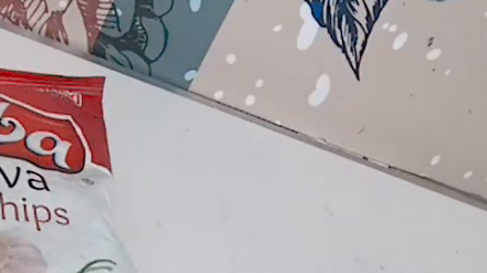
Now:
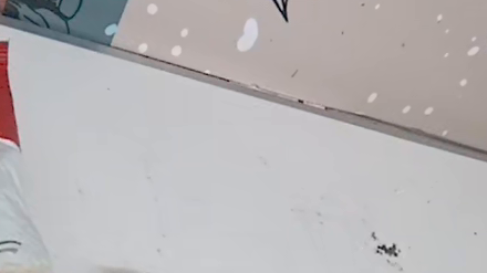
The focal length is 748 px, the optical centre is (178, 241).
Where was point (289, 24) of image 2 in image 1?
[360, 83]
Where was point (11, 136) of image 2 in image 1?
[106, 164]
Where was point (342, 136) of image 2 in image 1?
[405, 195]
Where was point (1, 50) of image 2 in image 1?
[98, 84]
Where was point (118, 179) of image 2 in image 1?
[194, 216]
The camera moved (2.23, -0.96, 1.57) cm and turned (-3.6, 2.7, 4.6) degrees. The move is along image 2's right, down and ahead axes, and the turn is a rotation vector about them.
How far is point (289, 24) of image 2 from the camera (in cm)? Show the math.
Same point in image 1: (360, 83)
Lens distortion: small, but non-square pixels can throw off triangulation
Estimated depth ≈ 63.2 cm
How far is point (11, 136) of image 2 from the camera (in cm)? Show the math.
Same point in image 1: (106, 164)
Lens distortion: small, but non-square pixels can throw off triangulation
Estimated depth ≈ 36.2 cm
